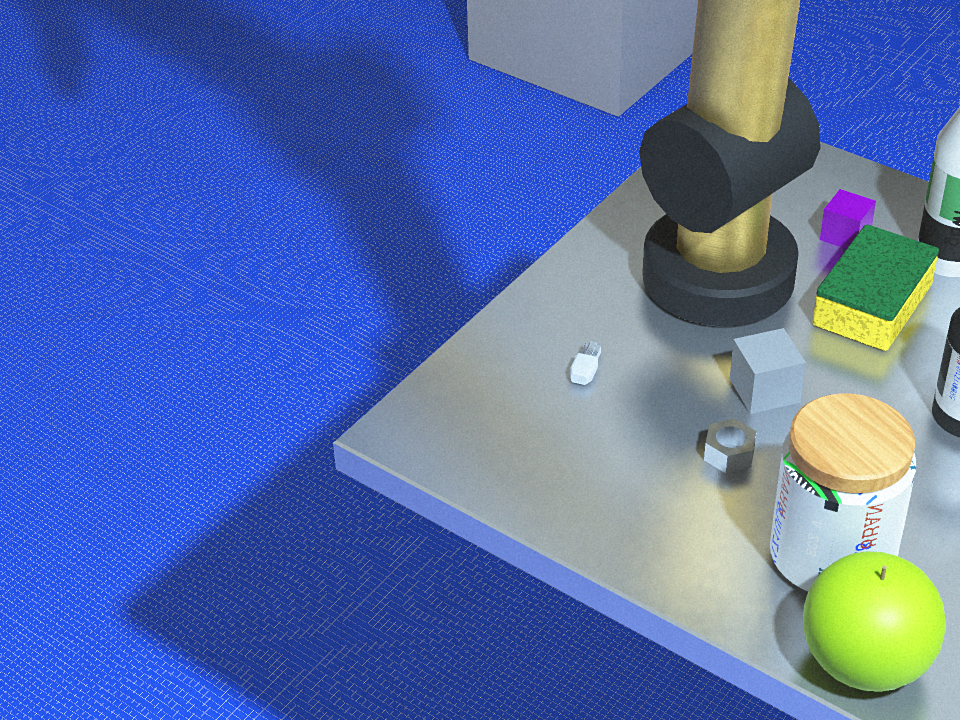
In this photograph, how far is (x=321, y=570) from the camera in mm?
1982

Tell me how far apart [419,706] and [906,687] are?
88.4 cm

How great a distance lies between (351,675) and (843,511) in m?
0.95

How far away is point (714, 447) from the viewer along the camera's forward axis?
1.16m

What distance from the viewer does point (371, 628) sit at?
1918mm

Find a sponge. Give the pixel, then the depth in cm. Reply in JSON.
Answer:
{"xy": [875, 287], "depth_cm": 125.2}

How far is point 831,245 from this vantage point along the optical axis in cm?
134.5

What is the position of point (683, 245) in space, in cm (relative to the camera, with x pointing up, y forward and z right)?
(8.5, 127.6, 15.0)

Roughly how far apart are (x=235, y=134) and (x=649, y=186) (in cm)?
148.7

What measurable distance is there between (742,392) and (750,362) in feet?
0.10

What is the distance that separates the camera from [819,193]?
1.40 m

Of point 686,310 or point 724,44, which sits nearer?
point 724,44

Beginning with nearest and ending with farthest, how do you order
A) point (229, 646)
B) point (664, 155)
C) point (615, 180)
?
1. point (664, 155)
2. point (229, 646)
3. point (615, 180)

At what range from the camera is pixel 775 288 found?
1.26 meters

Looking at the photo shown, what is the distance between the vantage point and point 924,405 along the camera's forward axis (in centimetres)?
121.1

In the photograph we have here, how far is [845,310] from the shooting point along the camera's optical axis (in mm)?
1248

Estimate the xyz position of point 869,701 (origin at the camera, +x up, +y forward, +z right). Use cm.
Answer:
(-20.3, 102.6, 23.1)

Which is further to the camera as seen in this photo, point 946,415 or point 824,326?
point 824,326
